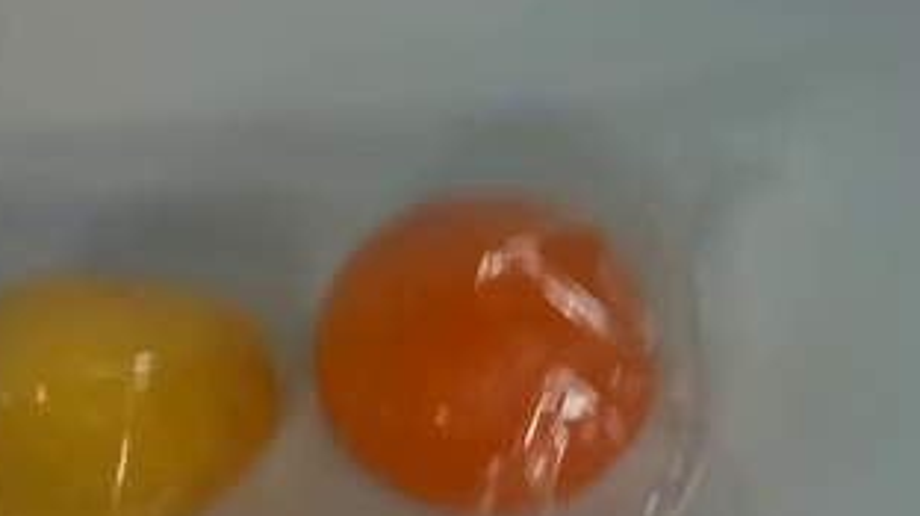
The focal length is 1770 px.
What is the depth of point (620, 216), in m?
0.48
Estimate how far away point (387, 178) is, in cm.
49.5
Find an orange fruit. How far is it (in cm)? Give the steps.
Position in the image: (482, 355)
Endpoints: (316, 356), (659, 356)
Size in the image = 659 - 316 = 343 px
Physical size ~ 7.9 cm
Distance = focal length * physical size / size in the image = 1770 * 7.9 / 343 = 40.8 cm
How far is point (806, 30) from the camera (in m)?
0.49
